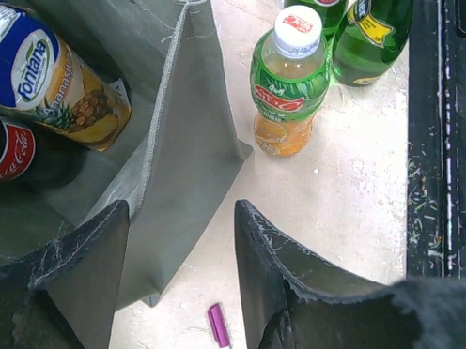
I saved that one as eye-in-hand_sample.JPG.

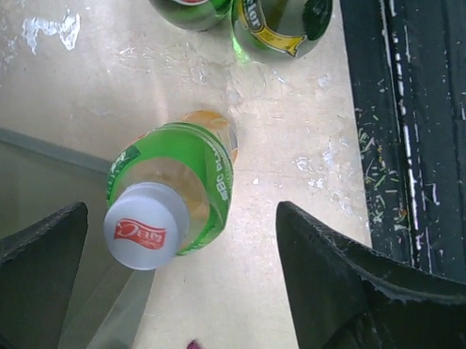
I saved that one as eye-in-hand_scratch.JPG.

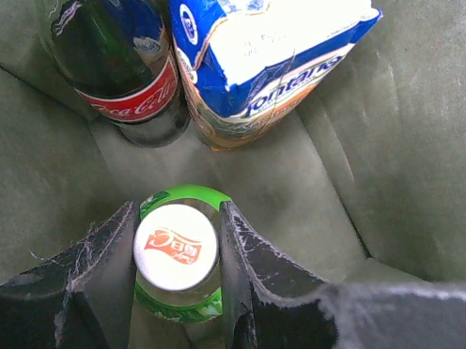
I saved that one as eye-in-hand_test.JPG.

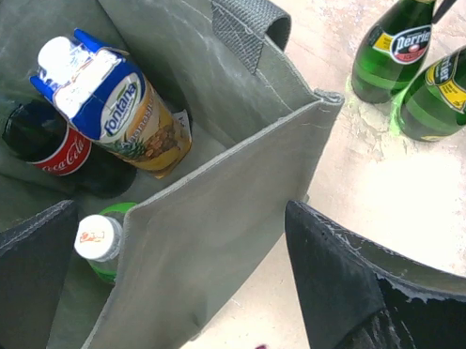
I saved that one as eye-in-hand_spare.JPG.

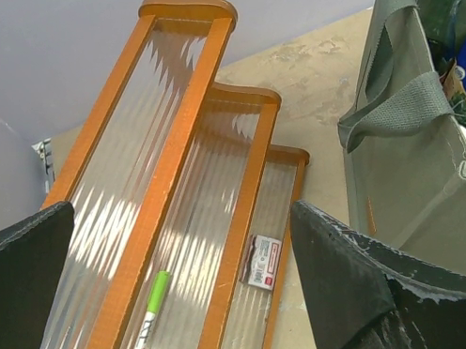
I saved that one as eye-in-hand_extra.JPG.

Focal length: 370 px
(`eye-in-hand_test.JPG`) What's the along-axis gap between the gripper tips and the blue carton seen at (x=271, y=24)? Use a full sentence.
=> Counting only the direction the gripper points, the blue carton seen at (x=271, y=24) is ahead of the jaw tips by 1.4 in.
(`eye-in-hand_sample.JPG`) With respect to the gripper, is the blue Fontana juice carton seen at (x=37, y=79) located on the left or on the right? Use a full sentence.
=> With the gripper as reference, the blue Fontana juice carton seen at (x=37, y=79) sits to the left.
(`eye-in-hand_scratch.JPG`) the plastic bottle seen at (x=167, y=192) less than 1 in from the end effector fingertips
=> yep
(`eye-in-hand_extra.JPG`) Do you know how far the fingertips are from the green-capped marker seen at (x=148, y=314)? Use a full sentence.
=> Measured from the fingertips, the green-capped marker seen at (x=148, y=314) is 10.3 in away.
